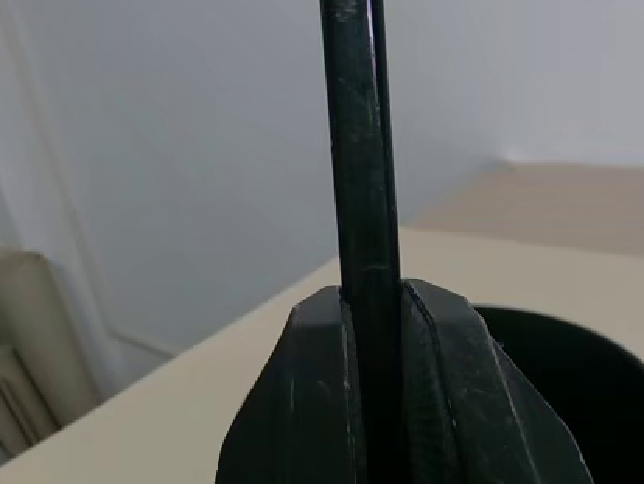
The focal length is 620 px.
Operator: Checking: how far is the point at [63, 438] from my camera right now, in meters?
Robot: 0.329 meters
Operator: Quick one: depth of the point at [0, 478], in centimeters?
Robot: 30.4 centimeters
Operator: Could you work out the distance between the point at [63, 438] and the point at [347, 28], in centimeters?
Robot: 31.2 centimeters
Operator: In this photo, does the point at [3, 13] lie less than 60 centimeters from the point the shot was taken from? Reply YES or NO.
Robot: NO
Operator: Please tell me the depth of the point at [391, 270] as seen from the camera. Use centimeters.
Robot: 8.9 centimeters
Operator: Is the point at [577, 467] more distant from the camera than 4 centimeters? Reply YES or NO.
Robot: YES
